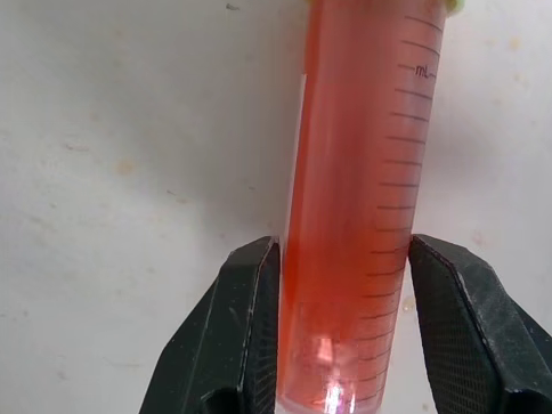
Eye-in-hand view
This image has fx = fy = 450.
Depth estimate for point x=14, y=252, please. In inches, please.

roughly 4.3 inches

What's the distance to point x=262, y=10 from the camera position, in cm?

roughly 9.9 centimetres

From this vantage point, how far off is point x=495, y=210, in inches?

roughly 4.4 inches

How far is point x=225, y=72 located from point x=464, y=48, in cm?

roughly 5.7 centimetres

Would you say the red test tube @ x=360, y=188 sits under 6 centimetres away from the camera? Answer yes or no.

no

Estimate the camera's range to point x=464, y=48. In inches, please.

roughly 4.1 inches

